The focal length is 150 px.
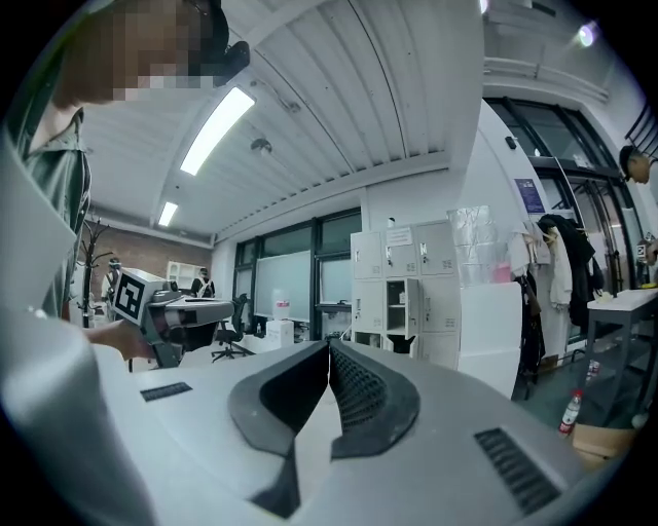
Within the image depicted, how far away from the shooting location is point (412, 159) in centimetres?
157.3

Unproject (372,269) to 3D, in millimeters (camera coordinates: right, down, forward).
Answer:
(381, 30, 1333)

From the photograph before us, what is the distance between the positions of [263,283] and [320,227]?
168.4cm

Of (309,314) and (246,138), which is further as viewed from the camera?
(309,314)

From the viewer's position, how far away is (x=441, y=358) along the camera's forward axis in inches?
37.09

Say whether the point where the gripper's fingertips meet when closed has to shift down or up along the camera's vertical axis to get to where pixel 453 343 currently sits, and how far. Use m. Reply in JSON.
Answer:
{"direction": "down", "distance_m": 0.530}

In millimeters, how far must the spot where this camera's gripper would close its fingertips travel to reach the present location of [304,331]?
2677

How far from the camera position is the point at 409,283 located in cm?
99.6

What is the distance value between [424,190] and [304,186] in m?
1.701

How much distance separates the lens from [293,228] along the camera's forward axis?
3002mm

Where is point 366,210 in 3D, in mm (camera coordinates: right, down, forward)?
(483, -724, 1914)

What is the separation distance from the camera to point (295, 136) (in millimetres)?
1384

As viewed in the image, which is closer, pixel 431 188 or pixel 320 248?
pixel 431 188

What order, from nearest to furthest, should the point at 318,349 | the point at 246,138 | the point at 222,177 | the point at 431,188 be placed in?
the point at 318,349
the point at 246,138
the point at 431,188
the point at 222,177

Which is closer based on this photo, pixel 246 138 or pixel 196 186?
pixel 246 138

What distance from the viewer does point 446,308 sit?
0.995 metres

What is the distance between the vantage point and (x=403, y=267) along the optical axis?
3.955ft

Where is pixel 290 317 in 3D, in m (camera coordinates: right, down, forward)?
(-0.693, 0.932, 2.694)

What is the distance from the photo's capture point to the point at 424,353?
1016mm

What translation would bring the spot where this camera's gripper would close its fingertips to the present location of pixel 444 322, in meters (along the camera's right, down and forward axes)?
(0.879, 0.368, 0.878)

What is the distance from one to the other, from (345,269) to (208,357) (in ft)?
9.412

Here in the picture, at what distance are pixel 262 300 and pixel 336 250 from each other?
1962mm

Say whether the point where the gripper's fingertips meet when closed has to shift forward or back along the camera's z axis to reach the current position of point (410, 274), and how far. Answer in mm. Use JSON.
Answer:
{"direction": "forward", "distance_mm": 1063}

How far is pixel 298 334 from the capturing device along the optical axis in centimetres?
258.6

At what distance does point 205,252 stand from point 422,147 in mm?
5383

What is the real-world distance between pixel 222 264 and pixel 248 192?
2.312 m

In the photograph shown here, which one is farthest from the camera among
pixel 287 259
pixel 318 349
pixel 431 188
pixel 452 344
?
pixel 287 259
